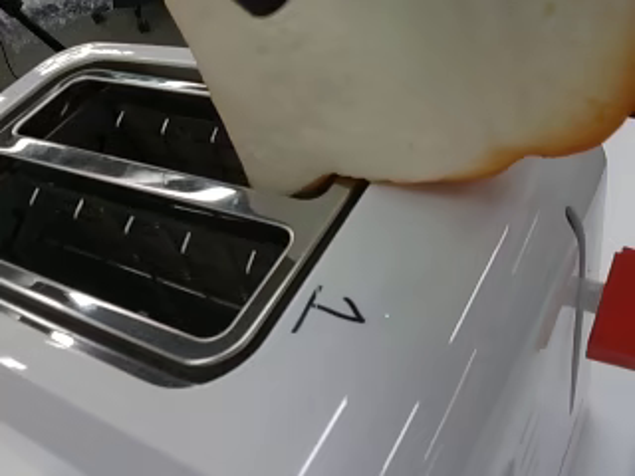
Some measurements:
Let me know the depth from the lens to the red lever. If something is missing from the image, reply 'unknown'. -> 16.8 centimetres.
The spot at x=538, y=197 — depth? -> 16.4 centimetres.
